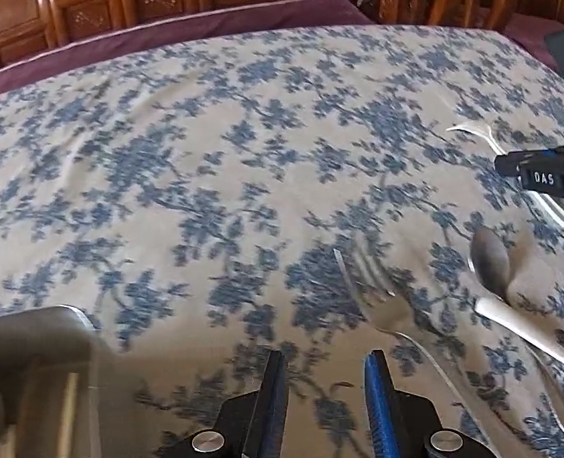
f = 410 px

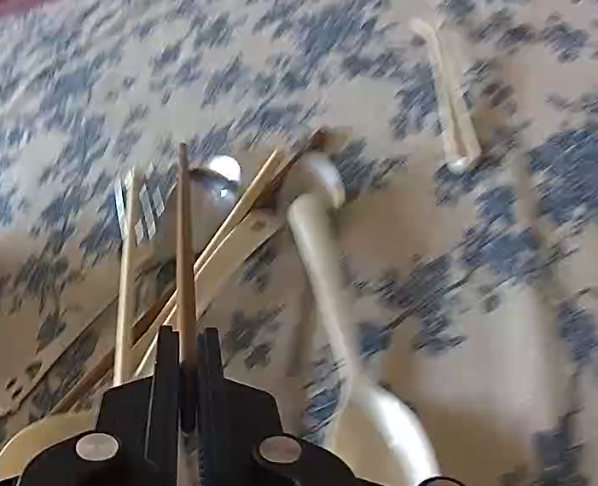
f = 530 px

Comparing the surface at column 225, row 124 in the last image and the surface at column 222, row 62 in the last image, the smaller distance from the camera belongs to the surface at column 225, row 124 in the last image.
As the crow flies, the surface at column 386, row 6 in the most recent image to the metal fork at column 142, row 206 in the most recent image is 0.235 metres.
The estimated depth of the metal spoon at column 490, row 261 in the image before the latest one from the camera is 0.236 metres.
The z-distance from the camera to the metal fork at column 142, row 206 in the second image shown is 0.273 metres.
